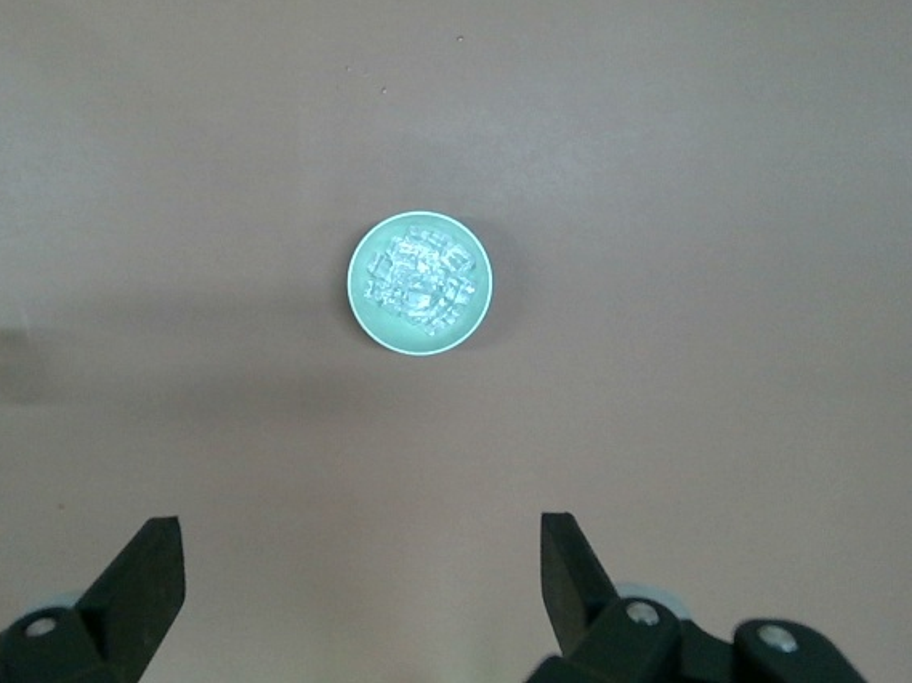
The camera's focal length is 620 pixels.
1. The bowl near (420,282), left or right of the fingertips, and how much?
right: 32 mm
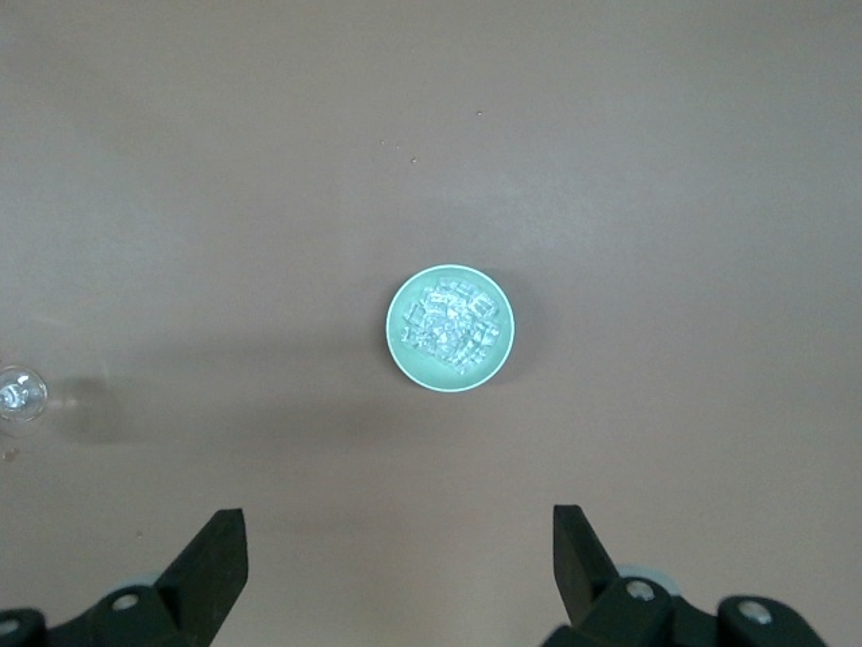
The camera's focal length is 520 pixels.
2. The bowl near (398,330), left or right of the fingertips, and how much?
left: 25 mm
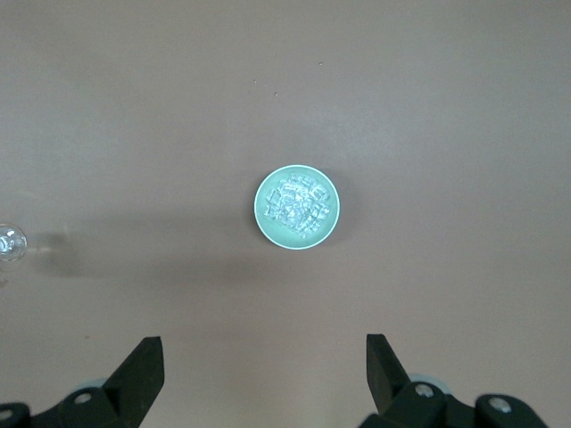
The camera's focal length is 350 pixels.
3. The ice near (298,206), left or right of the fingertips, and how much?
right: 33 mm
